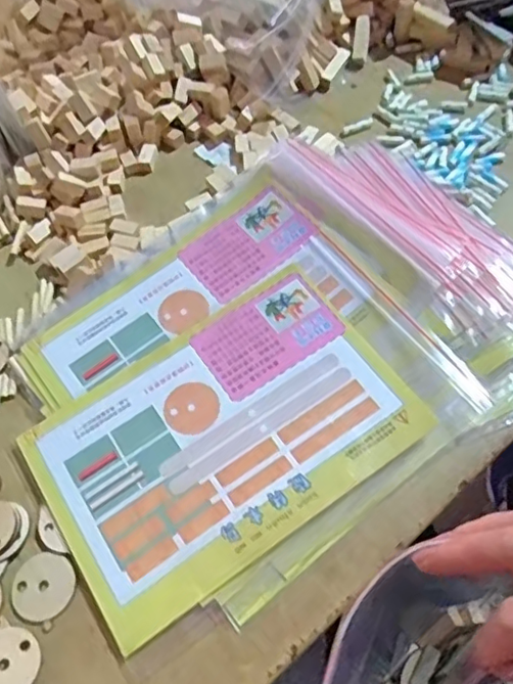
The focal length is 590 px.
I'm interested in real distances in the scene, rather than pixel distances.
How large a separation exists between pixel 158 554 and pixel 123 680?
62 mm

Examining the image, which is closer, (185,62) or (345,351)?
(345,351)

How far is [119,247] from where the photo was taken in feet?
1.389

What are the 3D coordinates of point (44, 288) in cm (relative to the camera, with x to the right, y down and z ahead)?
(-15.1, -3.8, 41.9)

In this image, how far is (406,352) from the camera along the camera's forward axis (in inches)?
14.43

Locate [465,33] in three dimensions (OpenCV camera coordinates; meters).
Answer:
(0.174, -0.256, 0.488)

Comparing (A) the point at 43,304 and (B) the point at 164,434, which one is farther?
(A) the point at 43,304

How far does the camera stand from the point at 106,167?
46.1cm

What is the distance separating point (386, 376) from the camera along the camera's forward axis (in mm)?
362

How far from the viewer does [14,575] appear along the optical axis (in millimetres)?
327

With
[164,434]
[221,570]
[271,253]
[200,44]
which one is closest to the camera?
[221,570]

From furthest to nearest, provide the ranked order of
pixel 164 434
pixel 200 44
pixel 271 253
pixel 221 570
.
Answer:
pixel 200 44, pixel 271 253, pixel 164 434, pixel 221 570

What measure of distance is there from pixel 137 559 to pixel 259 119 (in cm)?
34.0

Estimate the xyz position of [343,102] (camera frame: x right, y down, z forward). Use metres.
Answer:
(0.073, -0.200, 0.492)

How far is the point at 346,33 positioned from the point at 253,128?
0.133 metres

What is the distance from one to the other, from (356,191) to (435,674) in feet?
1.164

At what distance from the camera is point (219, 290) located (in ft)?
1.311

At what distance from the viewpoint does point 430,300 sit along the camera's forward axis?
0.373 m

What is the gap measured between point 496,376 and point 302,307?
127 mm

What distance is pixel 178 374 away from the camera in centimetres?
37.3

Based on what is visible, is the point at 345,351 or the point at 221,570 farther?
the point at 345,351

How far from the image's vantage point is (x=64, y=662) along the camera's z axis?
30.5 cm

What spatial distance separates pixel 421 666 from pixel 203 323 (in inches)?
11.70
